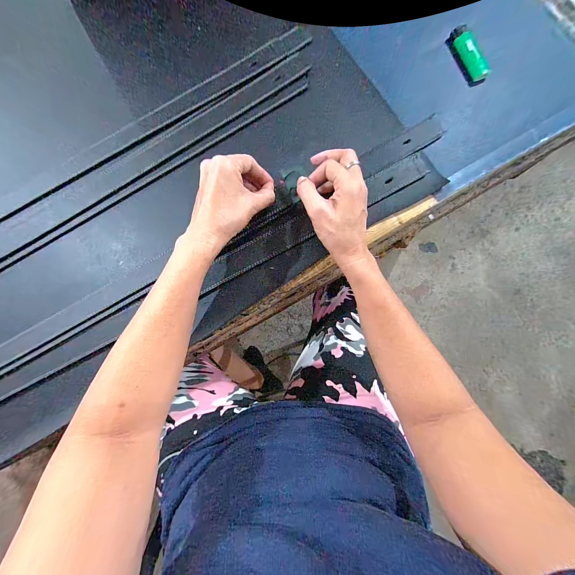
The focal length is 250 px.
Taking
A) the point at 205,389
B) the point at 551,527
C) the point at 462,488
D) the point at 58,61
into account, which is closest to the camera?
the point at 551,527

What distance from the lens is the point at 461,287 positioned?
1082mm

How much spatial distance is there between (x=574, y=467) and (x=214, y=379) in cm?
149.0

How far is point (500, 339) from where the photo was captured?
1059 mm

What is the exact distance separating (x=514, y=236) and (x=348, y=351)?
1208 mm

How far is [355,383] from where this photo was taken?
1.242ft

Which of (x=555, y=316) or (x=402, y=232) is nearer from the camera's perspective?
(x=402, y=232)

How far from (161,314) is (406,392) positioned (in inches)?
10.48

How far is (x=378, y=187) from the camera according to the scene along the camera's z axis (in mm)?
327

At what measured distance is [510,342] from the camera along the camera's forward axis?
105.0 cm

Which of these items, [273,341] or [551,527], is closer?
[551,527]

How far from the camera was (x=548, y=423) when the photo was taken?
40.62 inches

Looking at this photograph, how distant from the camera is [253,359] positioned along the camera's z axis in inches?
34.23

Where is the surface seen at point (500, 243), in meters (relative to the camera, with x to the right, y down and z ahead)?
(0.957, -0.199, 1.106)

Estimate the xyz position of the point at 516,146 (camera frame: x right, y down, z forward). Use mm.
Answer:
(306, -189, 330)

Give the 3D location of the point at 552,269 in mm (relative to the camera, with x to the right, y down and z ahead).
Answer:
(1134, -75, 1055)

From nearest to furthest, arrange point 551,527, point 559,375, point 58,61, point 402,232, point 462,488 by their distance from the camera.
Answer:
1. point 551,527
2. point 462,488
3. point 402,232
4. point 58,61
5. point 559,375

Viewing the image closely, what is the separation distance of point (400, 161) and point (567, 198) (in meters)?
1.44

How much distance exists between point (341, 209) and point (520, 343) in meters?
1.27

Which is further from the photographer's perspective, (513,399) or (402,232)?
(513,399)

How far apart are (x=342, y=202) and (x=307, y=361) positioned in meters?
0.28

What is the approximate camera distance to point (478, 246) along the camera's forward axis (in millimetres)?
1105

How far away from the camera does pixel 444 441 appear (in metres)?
0.24
